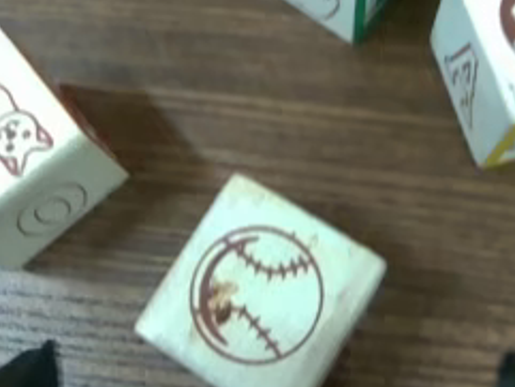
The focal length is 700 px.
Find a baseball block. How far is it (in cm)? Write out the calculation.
Pixel: (255, 298)
Edge pixels: (210, 384), (313, 216)
Apparent size = sqrt((313 - 210)^2 + (384 - 216)^2) = 197 px
True size ≈ 3.0 cm
Distance = focal length * true size / apparent size = 700 * 3.0 / 197 = 10.7 cm
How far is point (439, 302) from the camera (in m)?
0.137
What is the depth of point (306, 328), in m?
0.108
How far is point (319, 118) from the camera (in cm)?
15.0
